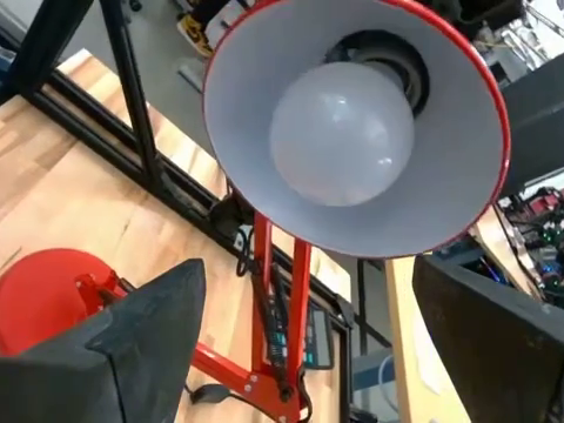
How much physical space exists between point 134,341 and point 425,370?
917 mm

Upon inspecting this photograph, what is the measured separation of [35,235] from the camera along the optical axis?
444 mm

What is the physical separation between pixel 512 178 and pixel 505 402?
7.929ft

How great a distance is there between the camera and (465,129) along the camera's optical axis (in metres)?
0.161

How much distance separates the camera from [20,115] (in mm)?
502

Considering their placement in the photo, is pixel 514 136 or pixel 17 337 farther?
pixel 514 136

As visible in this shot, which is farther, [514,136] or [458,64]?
[514,136]

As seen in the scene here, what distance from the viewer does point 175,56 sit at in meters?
2.022

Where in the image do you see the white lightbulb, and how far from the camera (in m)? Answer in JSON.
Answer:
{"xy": [343, 129], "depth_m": 0.149}

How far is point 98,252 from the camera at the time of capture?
49.4 cm

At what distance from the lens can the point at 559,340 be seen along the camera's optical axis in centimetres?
6.4

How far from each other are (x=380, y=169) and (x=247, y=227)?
1.695ft

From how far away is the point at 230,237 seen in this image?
2.192 feet

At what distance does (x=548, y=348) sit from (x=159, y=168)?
22.67 inches

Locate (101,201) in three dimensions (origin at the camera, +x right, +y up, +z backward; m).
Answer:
(-0.256, 0.014, -0.534)

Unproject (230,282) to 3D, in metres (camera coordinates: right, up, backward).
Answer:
(-0.087, -0.121, -0.649)

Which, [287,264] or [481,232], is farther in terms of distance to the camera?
[481,232]

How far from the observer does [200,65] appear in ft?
7.076

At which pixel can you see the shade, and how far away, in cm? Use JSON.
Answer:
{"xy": [248, 176], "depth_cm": 19.6}
